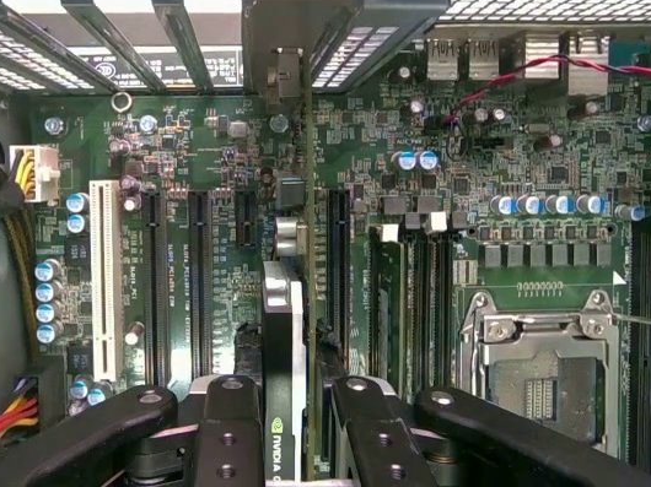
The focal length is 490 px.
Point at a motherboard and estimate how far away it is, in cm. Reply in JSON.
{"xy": [477, 238], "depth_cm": 22.1}
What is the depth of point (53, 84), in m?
0.19
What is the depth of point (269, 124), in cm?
21.7
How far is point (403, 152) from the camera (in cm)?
21.7
